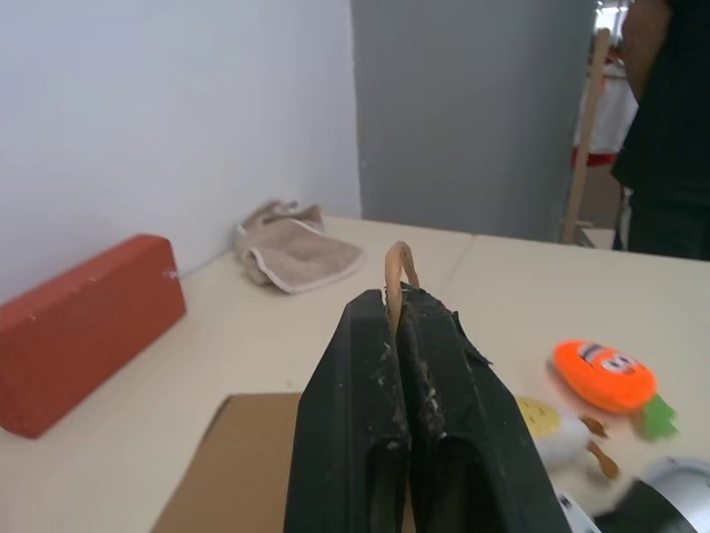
Q1. Which is at a greater distance from the camera, the orange toy at column 605, row 376 or the white plush toy at column 563, row 438?
A1. The orange toy.

Q2. Find the true width of the orange toy at column 605, row 376.
A2. Roughly 54 millimetres.

